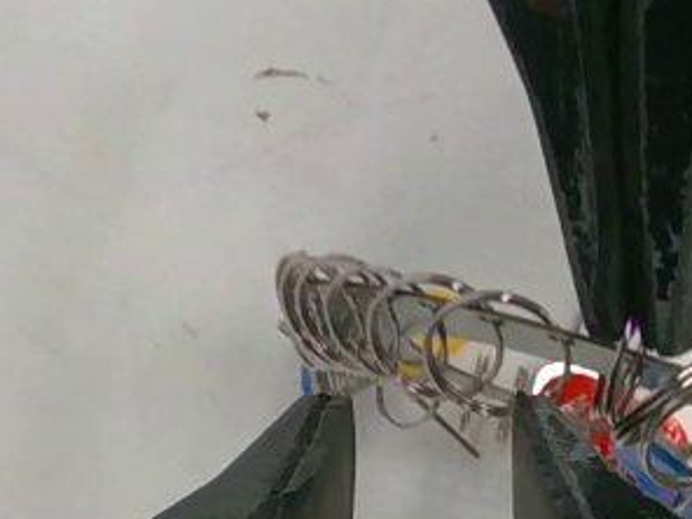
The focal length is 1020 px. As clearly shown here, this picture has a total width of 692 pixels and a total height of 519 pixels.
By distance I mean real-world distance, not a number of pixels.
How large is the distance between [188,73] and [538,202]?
0.452 feet

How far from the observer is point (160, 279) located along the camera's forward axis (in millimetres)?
365

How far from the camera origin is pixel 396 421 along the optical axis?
33.4 cm

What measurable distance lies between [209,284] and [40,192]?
7.5cm

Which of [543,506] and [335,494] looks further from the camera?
[335,494]

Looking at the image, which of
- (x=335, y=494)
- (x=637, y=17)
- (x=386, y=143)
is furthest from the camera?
(x=386, y=143)

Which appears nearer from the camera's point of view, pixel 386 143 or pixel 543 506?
pixel 543 506

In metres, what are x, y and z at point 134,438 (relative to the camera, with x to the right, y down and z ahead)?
(-0.071, 0.061, 0.353)

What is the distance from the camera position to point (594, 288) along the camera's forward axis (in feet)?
0.434

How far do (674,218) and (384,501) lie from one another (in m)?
0.228

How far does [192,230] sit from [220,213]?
0.038ft

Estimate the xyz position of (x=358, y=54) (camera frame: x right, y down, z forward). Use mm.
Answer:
(5, -73, 367)

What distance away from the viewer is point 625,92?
0.106 meters

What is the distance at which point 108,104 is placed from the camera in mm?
385

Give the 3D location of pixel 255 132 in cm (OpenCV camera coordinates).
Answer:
(-3.1, -4.5, 36.9)

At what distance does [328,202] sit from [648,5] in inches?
10.35

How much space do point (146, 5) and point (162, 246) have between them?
94 mm

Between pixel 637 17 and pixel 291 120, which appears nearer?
pixel 637 17

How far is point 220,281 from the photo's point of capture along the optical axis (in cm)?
35.9

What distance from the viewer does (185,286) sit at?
362 millimetres

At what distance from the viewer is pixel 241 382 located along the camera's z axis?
1.145 ft

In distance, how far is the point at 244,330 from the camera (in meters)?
0.353

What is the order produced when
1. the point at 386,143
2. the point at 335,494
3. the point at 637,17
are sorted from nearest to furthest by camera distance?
1. the point at 637,17
2. the point at 335,494
3. the point at 386,143
